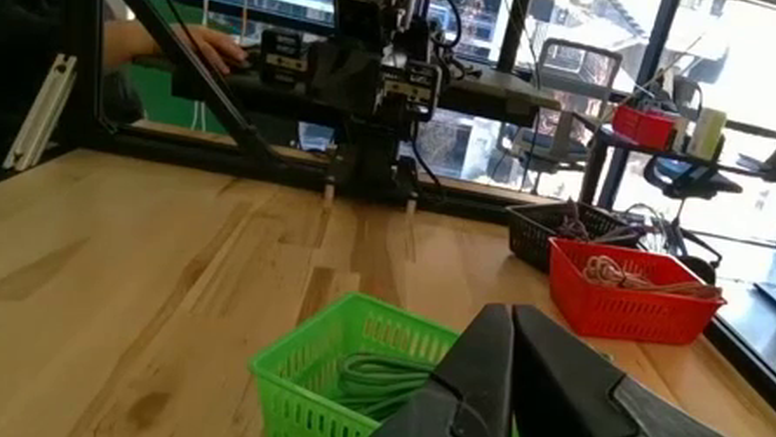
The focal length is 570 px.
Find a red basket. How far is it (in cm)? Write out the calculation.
Position in the image: (620, 314)
Endpoints: (551, 284), (718, 308)
Size in the image = √((718 − 551)² + (308 − 284)²) = 169 px
Physical size ≈ 15.8 cm
Distance from the camera = focal length × physical size ÷ size in the image = 570 × 15.8 ÷ 169 = 53.3 cm
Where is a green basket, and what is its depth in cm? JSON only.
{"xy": [361, 324], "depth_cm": 38.0}
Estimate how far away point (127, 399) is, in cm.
32.1
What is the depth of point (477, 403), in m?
0.067
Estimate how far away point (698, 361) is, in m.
0.537
